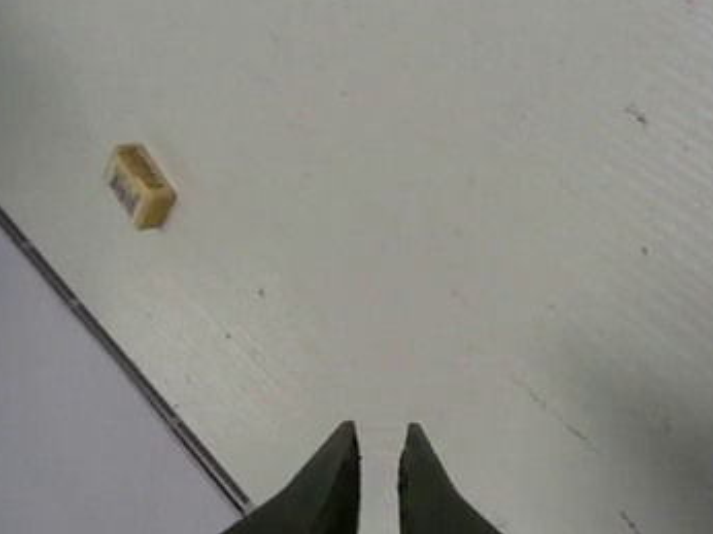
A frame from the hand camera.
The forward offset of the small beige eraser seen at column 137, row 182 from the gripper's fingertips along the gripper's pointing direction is 19.6cm.
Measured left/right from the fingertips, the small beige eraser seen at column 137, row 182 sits 11.6cm to the left.
